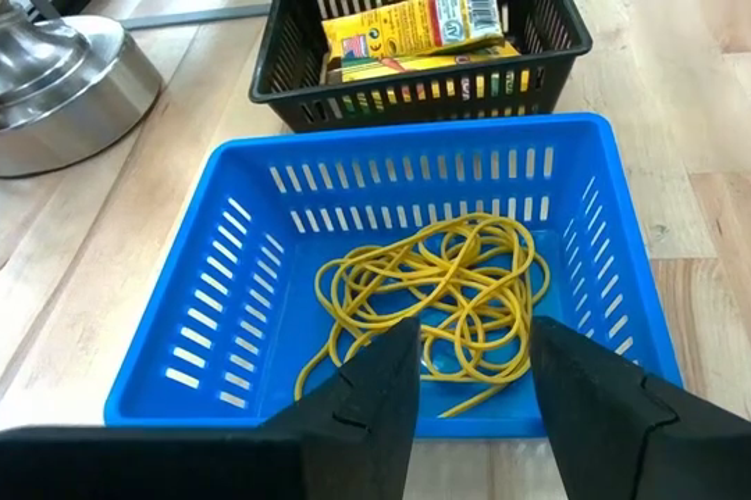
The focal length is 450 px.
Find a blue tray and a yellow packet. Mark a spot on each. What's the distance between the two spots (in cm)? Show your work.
Blue tray: pixel (310, 195), depth ≈ 19.5 cm
Yellow packet: pixel (415, 27), depth ≈ 23.0 cm
Offset across the image ≈ 10.1 cm
Depth offset = 23.0 - 19.5 = 3.5 cm
Straight-line distance = √(offset across the image² + depth offset²) = √(10.1² + 3.5²) = 10.7 cm
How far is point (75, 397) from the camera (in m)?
0.189
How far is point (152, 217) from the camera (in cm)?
24.4
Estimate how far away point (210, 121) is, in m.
0.284
